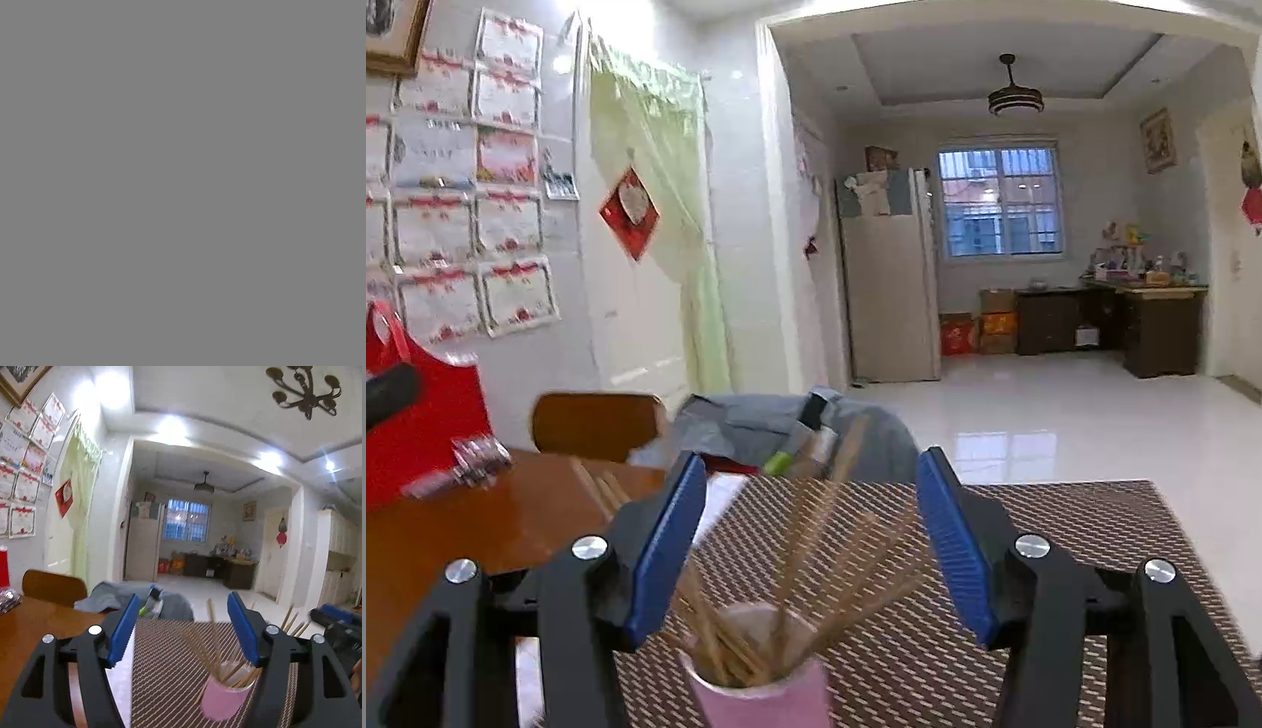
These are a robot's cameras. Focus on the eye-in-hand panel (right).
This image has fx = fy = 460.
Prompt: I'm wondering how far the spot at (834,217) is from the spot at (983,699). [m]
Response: 3.58 m

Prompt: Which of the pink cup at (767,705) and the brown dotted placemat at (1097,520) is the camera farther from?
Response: the brown dotted placemat

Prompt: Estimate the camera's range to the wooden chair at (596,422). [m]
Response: 0.98 m

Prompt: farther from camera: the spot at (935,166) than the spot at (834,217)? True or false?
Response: true

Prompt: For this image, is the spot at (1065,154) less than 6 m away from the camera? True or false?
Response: true

